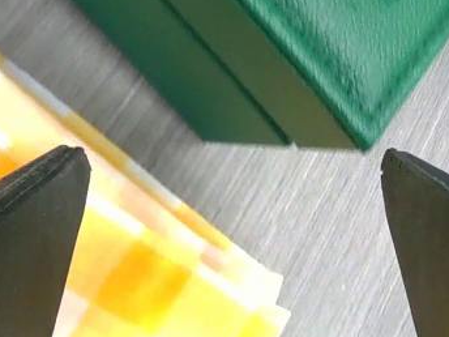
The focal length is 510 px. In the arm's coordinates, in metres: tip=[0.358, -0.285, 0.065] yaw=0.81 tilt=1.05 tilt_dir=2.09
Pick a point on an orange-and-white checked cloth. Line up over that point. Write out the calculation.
Orange-and-white checked cloth: pixel (170, 321)
Going straight down, the gripper lands at: (174, 160)
Error right in the picture ≈ -0.004 m
Error up in the picture ≈ -0.057 m
Picture right, in the arm's axes = (cos(yaw), sin(yaw)) = (cos(0.81), sin(0.81)) = (0.689, 0.724)
Picture up, in the arm's axes = (-sin(yaw), cos(yaw)) = (-0.724, 0.689)
Move = error right * picture right + error up * picture up = -0.004 * (0.689, 0.724) + (-0.057) * (-0.724, 0.689) = (0.039, -0.042) m
New position = tip + move = (0.358, -0.285) + (0.039, -0.042) = (0.397, -0.327) m
Length of the move = sqrt(0.039^2 + (-0.042)^2) = 0.057 m
Lined up already (within 0.02 m)? 0.057 >= 0.02, so no
